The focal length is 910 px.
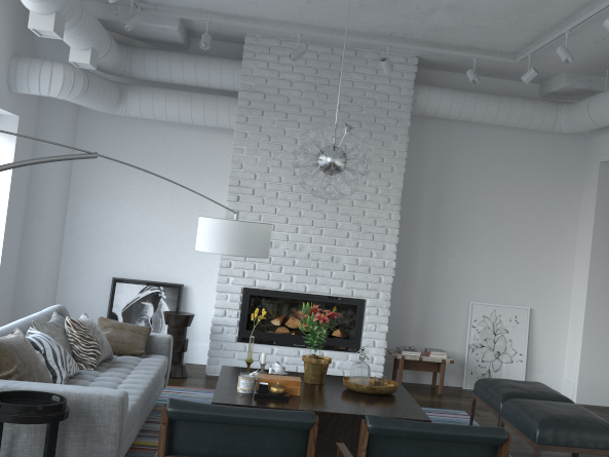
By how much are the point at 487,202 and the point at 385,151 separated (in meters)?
1.37

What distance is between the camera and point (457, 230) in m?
9.32

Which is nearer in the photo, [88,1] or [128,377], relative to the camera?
[128,377]

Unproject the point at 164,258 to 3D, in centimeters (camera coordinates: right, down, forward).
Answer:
(-137, 29, 919)

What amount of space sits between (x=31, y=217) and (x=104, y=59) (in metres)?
1.78

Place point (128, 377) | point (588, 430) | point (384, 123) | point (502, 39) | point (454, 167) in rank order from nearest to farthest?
point (588, 430), point (128, 377), point (502, 39), point (384, 123), point (454, 167)

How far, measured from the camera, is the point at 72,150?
29.9 feet

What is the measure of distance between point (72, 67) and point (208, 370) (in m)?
2.99

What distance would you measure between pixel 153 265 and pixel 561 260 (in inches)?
164

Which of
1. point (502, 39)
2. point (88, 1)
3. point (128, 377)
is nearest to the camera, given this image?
point (128, 377)

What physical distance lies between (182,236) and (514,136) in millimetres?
3549

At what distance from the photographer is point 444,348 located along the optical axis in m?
9.33

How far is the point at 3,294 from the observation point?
8.47 m

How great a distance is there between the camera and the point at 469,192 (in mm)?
9321

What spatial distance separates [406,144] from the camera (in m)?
8.70

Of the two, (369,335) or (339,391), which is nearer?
(339,391)

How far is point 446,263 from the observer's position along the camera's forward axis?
9317 millimetres

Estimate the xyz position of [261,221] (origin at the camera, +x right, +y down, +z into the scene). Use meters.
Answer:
(-0.40, -0.07, 8.65)

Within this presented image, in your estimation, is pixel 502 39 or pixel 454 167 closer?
pixel 502 39

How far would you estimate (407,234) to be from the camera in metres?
9.30

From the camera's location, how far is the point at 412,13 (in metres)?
7.05

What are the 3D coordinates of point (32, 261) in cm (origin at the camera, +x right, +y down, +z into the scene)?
(-255, 30, 888)

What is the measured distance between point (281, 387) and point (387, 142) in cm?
362
